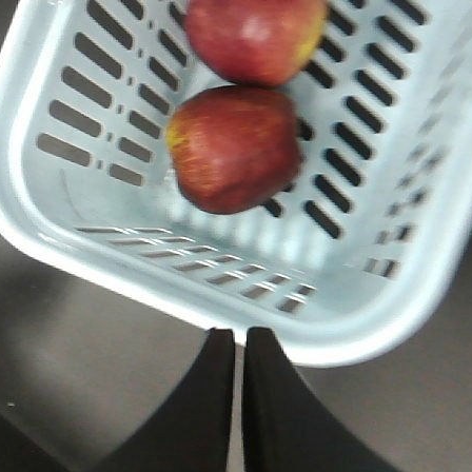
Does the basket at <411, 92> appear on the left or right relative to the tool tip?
right
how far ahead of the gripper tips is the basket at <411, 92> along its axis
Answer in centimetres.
24.4
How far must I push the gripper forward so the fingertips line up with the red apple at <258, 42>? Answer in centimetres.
21.1
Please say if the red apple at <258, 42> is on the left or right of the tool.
right
